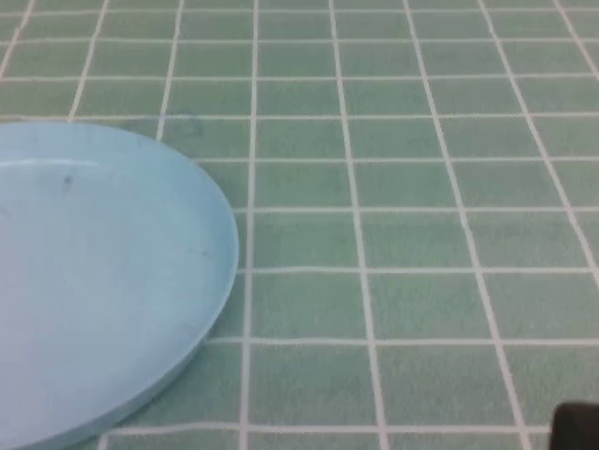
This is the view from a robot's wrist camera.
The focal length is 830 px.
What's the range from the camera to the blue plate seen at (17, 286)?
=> 13.5 in, roughly.
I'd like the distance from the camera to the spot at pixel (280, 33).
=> Close to 20.6 in.
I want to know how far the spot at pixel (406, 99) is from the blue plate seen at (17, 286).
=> The distance is about 9.3 in.
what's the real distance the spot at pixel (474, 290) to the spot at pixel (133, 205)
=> roughly 6.3 in
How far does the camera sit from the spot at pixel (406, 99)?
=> The spot at pixel (406, 99) sits about 18.4 in away.
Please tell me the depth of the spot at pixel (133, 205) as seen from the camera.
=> Somewhere near 15.1 in.
